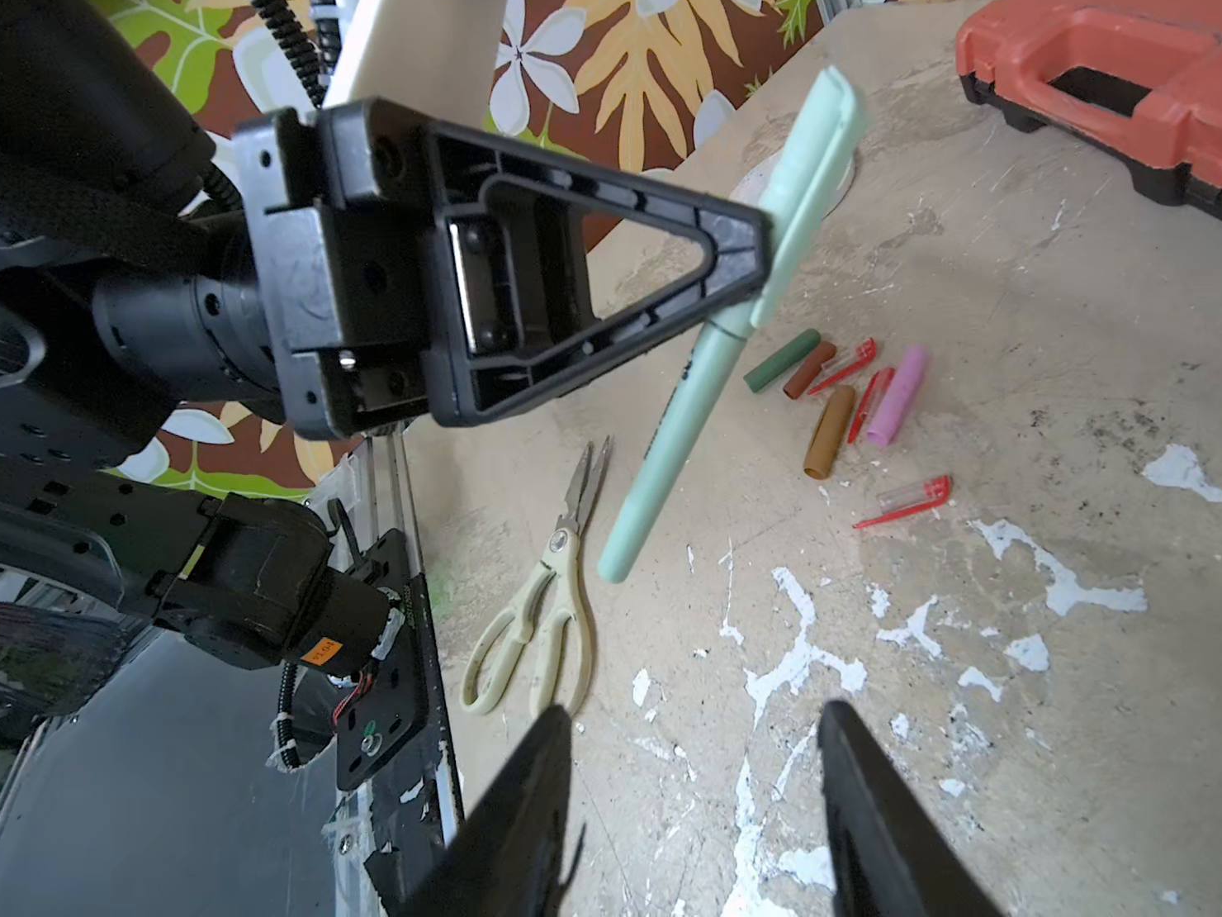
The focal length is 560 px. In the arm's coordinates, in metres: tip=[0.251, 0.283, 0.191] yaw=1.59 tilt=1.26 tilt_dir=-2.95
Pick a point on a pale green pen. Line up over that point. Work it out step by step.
Pale green pen: pixel (671, 440)
Going straight down, the gripper lands at: (911, 863)
Gap right in the image: about -0.006 m
Gap up in the image: about 0.068 m
Image right, in the arm's axes = (cos(yaw), sin(yaw)) = (cos(1.59), sin(1.59)) = (-0.019, 1.000)
Image up, in the arm's axes = (-sin(yaw), cos(yaw)) = (-1.000, -0.019)
Move = gap right * image right + gap up * image up = -0.006 * (-0.019, 1.000) + 0.068 * (-1.000, -0.019) = (-0.068, -0.007) m
Target = tip + move = (0.251, 0.283) + (-0.068, -0.007) = (0.183, 0.276) m
Length of the move = sqrt((-0.068)^2 + (-0.007)^2) = 0.068 m
Lined up before moving (within 0.02 m)? 0.068 >= 0.02, so no
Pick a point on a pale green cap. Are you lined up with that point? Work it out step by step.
Pale green cap: pixel (812, 158)
Going straight down, the gripper lands at: (911, 863)
Gap right in the image: about 0.049 m (measured in the arm's xy plane; from this camera angle, the point appears left of the landing spot)
Gap up in the image: about 0.093 m
Image right, in the arm's axes = (cos(yaw), sin(yaw)) = (cos(1.59), sin(1.59)) = (-0.019, 1.000)
Image up, in the arm's axes = (-sin(yaw), cos(yaw)) = (-1.000, -0.019)
Move = gap right * image right + gap up * image up = 0.049 * (-0.019, 1.000) + 0.093 * (-1.000, -0.019) = (-0.094, 0.047) m
Target = tip + move = (0.251, 0.283) + (-0.094, 0.047) = (0.157, 0.330) m
Length of the move = sqrt((-0.094)^2 + 0.047^2) = 0.105 m
Lined up (within 0.02 m)? 0.105 >= 0.02, so no
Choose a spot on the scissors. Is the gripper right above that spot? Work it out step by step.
Scissors: pixel (565, 559)
Going straight down, the gripper lands at: (911, 863)
Gap right in the image: about -0.182 m
Gap up in the image: about 0.165 m
Image right, in the arm's axes = (cos(yaw), sin(yaw)) = (cos(1.59), sin(1.59)) = (-0.019, 1.000)
Image up, in the arm's axes = (-sin(yaw), cos(yaw)) = (-1.000, -0.019)
Move = gap right * image right + gap up * image up = -0.182 * (-0.019, 1.000) + 0.165 * (-1.000, -0.019) = (-0.162, -0.185) m
Target = tip + move = (0.251, 0.283) + (-0.162, -0.185) = (0.089, 0.098) m
Length of the move = sqrt((-0.162)^2 + (-0.185)^2) = 0.246 m
Lined up (within 0.02 m)? 0.246 >= 0.02, so no
